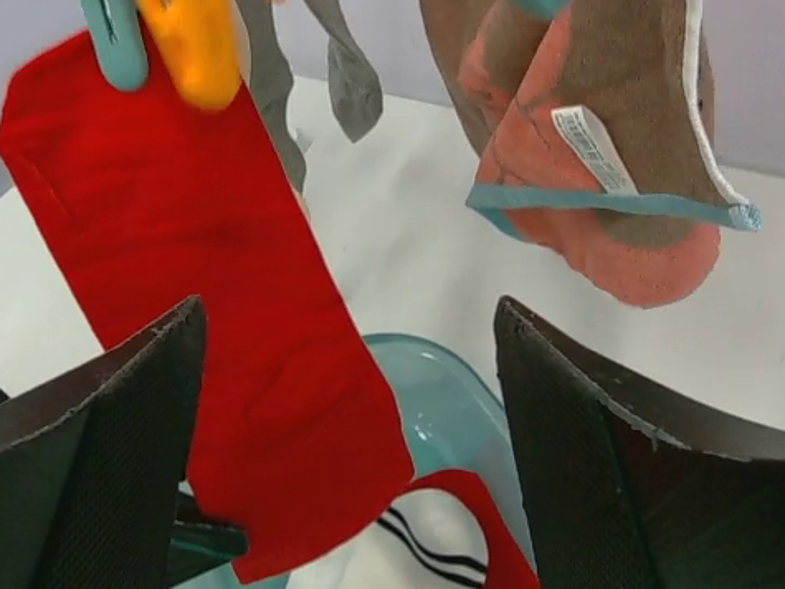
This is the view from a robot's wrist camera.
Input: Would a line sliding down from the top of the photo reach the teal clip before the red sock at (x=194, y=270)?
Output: yes
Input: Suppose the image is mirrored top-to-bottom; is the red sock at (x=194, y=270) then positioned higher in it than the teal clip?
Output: yes
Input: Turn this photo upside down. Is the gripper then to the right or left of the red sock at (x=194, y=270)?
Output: left
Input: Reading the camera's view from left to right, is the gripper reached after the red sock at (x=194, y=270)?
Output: yes
